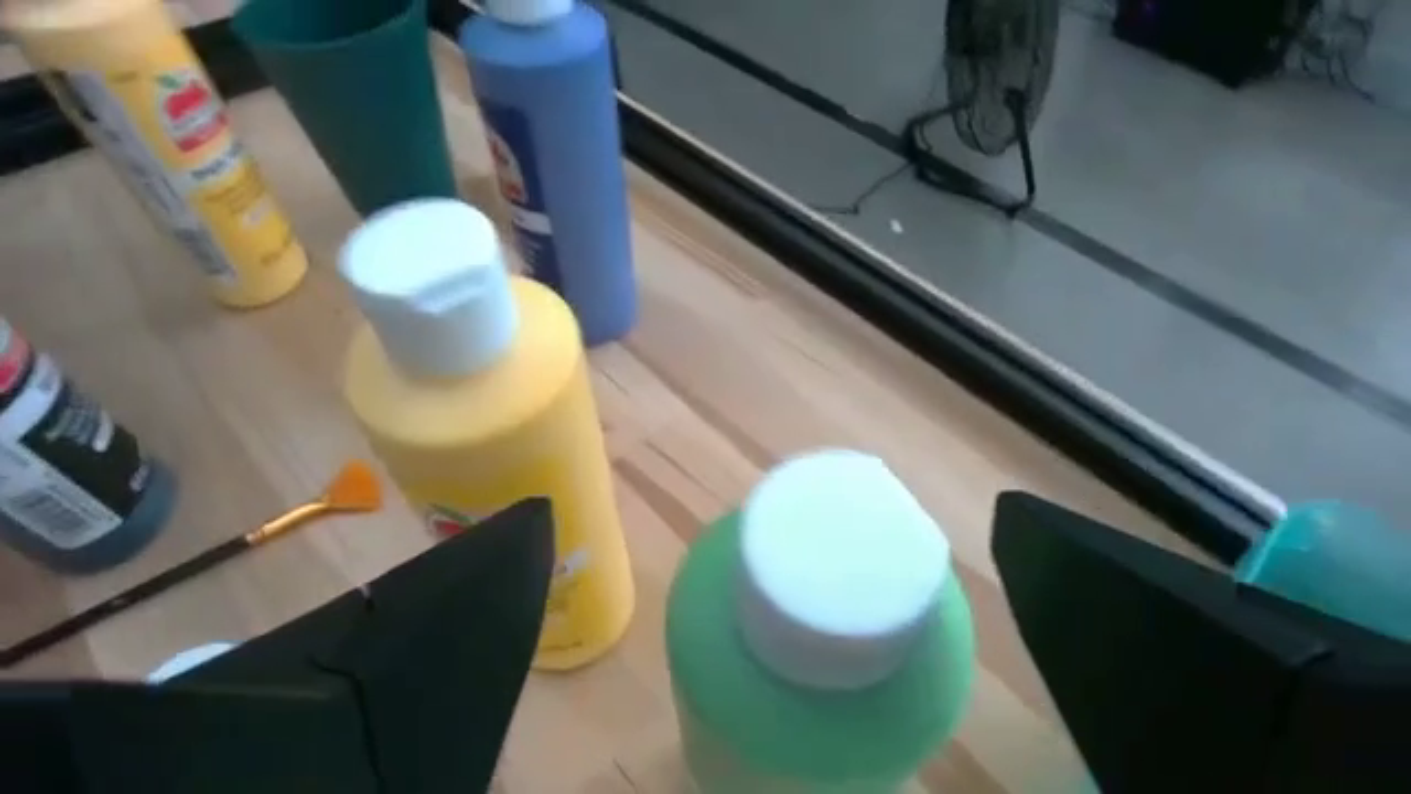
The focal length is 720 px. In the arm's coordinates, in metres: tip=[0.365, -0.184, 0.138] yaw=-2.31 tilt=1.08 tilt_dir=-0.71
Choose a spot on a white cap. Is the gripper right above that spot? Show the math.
White cap: pixel (845, 548)
Spot straight below the gripper: (789, 518)
Gap right in the image ≈ 0.007 m
Gap up in the image ≈ -0.012 m
Image right, in the arm's axes = (cos(yaw), sin(yaw)) = (cos(-2.31), sin(-2.31)) = (-0.674, -0.739)
Image up, in the arm's axes = (-sin(yaw), cos(yaw)) = (0.739, -0.674)
Move = gap right × image right + gap up × image up = 0.007 × (-0.674, -0.739) + (-0.012) × (0.739, -0.674) = (-0.014, 0.003) m
Goal = tip + move = (0.365, -0.184) + (-0.014, 0.003) = (0.351, -0.181) m
Length of the move = √((-0.014)² + 0.003²) = 0.014 m
Lined up (within 0.02 m)? 0.014 < 0.02, so yes
